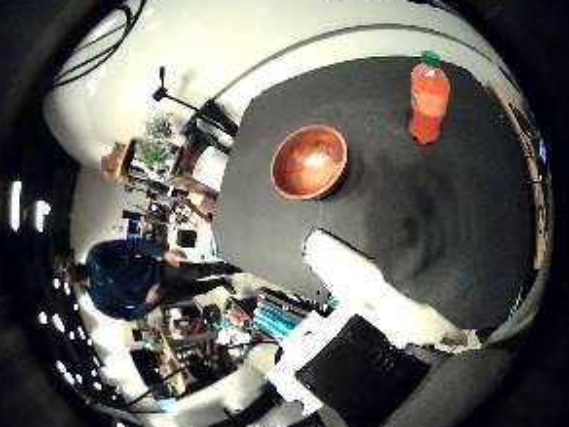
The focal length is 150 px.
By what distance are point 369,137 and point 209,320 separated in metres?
2.56

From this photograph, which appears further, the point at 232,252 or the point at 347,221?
the point at 232,252

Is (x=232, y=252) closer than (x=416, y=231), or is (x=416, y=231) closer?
(x=416, y=231)

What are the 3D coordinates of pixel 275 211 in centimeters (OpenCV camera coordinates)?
(-2.7, -0.6, 45.6)

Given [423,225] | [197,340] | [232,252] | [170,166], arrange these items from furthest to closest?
[197,340] > [170,166] > [232,252] > [423,225]

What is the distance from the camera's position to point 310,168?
39.6 cm

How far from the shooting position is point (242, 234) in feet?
1.70

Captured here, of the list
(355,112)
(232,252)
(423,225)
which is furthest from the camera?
(232,252)

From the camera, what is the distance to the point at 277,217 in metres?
0.45

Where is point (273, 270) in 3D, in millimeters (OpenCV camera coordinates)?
(-31, 162, 412)

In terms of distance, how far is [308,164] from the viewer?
1.310ft

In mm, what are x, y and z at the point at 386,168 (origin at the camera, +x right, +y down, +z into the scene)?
(238, -106, 299)

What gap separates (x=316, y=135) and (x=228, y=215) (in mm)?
439

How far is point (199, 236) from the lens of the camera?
243.8cm

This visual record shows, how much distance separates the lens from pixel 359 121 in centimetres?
36.0

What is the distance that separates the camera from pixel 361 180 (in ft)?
1.08

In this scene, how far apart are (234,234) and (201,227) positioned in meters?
2.33

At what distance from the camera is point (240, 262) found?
493 mm

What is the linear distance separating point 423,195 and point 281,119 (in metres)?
0.55

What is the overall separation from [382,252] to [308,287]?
0.19 metres

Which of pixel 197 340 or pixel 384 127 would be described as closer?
pixel 384 127

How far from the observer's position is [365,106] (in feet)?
1.17

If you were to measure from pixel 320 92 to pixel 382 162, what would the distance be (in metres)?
0.39
